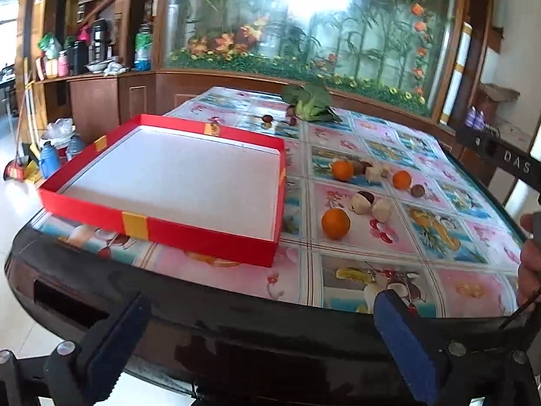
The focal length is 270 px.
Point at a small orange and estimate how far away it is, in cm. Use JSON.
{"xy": [334, 221], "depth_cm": 27.0}
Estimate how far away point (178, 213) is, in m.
0.266
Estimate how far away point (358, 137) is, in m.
0.612
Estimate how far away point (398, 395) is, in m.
0.147
